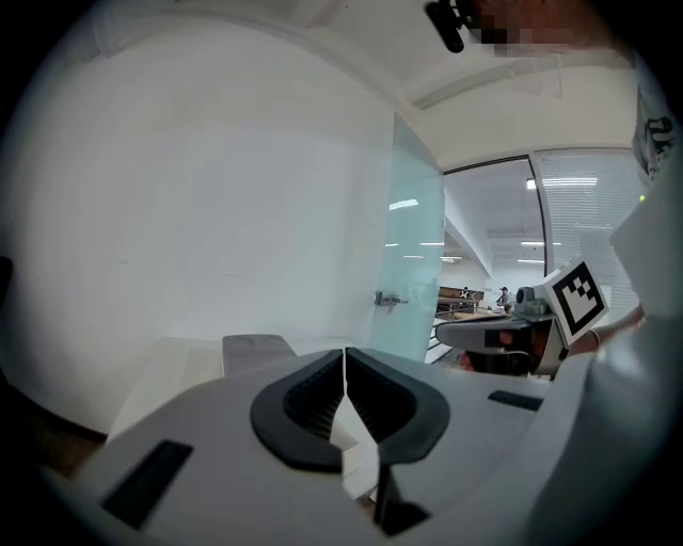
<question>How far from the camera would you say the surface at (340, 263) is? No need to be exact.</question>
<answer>Somewhere near 80 centimeters.</answer>
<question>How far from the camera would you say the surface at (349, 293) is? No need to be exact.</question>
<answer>Somewhere near 84 centimeters.</answer>
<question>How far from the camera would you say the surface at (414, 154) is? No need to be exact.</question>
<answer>Somewhere near 99 centimeters.</answer>
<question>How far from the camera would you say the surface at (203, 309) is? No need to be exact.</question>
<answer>Somewhere near 46 centimeters.</answer>
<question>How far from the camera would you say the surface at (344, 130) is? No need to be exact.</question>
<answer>Somewhere near 73 centimeters.</answer>
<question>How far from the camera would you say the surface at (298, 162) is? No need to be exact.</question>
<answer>Somewhere near 61 centimeters.</answer>
